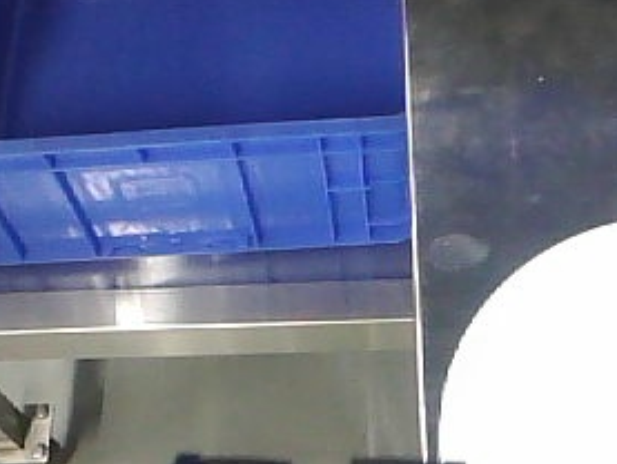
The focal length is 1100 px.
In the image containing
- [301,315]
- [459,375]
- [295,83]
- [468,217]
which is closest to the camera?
[459,375]

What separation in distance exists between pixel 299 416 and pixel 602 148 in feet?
2.790

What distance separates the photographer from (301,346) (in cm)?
89.9

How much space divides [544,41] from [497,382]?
0.543 feet

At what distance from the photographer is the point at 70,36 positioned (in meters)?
1.058

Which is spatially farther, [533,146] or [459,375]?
[533,146]

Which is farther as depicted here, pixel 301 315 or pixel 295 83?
pixel 295 83

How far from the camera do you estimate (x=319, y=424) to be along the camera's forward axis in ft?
4.131

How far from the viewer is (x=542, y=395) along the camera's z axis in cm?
41.3

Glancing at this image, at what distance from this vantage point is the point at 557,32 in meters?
0.499

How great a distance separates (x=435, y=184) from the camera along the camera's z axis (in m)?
0.466

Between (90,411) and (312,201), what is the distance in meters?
0.568

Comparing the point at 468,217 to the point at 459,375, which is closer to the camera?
the point at 459,375

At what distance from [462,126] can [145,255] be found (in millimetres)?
488

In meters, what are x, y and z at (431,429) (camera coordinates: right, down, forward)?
(0.045, 0.073, 0.409)

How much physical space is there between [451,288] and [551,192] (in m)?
0.060

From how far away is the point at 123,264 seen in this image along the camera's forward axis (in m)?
0.920

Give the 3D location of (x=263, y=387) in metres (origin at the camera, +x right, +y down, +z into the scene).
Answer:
(-0.054, 0.182, 1.294)

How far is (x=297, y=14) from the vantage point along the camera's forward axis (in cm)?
104.4

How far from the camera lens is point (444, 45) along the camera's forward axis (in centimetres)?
50.2

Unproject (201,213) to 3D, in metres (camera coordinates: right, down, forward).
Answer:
(-0.085, -0.015, 0.867)

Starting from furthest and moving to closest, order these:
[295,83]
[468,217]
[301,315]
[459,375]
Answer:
1. [295,83]
2. [301,315]
3. [468,217]
4. [459,375]
